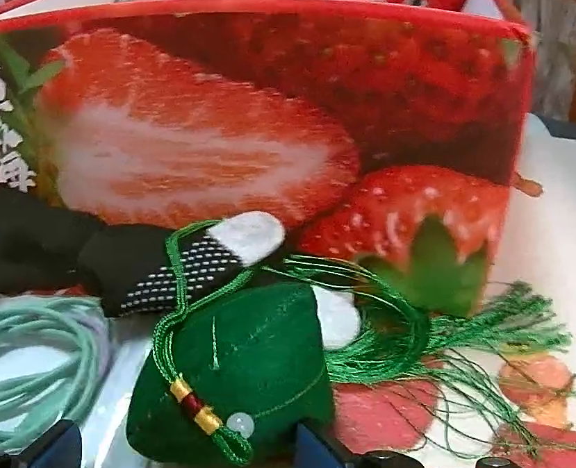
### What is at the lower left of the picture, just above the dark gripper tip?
It is a loop of pale green cord or cable.

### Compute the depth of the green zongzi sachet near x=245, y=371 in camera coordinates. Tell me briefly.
Somewhere near 0.151 metres.

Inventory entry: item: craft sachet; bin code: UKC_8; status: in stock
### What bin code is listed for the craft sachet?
UKC_8

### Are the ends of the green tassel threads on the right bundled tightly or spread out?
The ends of the threads are spread out loosely.

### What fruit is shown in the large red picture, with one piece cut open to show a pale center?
The fruit in the picture is a strawberry.

